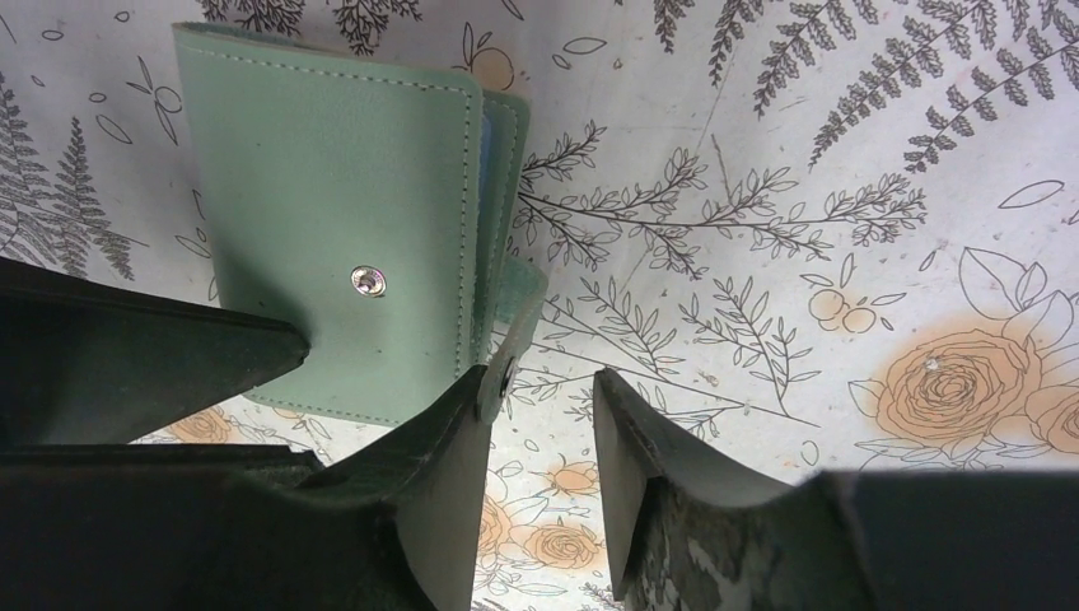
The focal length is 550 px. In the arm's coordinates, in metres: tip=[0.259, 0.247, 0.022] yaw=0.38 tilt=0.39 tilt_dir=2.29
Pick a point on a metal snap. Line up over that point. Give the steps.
Metal snap: pixel (369, 280)
Going straight down, the gripper lands at: (550, 343)
Gap right in the picture ~ -0.043 m
Gap up in the picture ~ 0.028 m
Picture right, in the arm's axes = (cos(yaw), sin(yaw)) = (cos(0.38), sin(0.38)) = (0.929, 0.371)
Picture up, in the arm's axes = (-sin(yaw), cos(yaw)) = (-0.371, 0.929)
Move = gap right * picture right + gap up * picture up = -0.043 * (0.929, 0.371) + 0.028 * (-0.371, 0.929) = (-0.050, 0.010) m
Target = tip + move = (0.259, 0.247) + (-0.050, 0.010) = (0.209, 0.257) m
Distance to move = sqrt((-0.050)**2 + 0.010**2) = 0.051 m
Lined up before the move (within 0.02 m)? 0.051 >= 0.02, so no
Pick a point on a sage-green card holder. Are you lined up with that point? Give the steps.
Sage-green card holder: pixel (358, 219)
Going straight down, the gripper lands at: (550, 343)
Gap right in the picture ~ -0.042 m
Gap up in the picture ~ 0.045 m
Picture right, in the arm's axes = (cos(yaw), sin(yaw)) = (cos(0.38), sin(0.38)) = (0.929, 0.371)
Picture up, in the arm's axes = (-sin(yaw), cos(yaw)) = (-0.371, 0.929)
Move = gap right * picture right + gap up * picture up = -0.042 * (0.929, 0.371) + 0.045 * (-0.371, 0.929) = (-0.056, 0.026) m
Target = tip + move = (0.259, 0.247) + (-0.056, 0.026) = (0.203, 0.273) m
Distance to move = sqrt((-0.056)**2 + 0.026**2) = 0.062 m
Lined up (within 0.02 m)? 0.062 >= 0.02, so no
